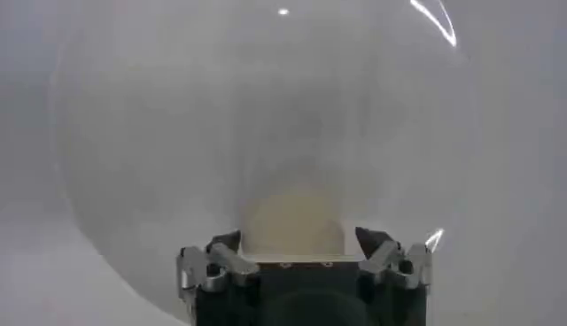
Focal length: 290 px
Q1. What's the depth to the spot at x=464, y=229 (cm)? Round it.
A1. 27

Q2. I want to know how far the spot at x=453, y=253 is from the spot at x=8, y=101. Use cm. Round it.
A2. 37

Q3. What's the distance to the spot at x=8, y=101 from the camera position (cm)? Round it.
A3. 19

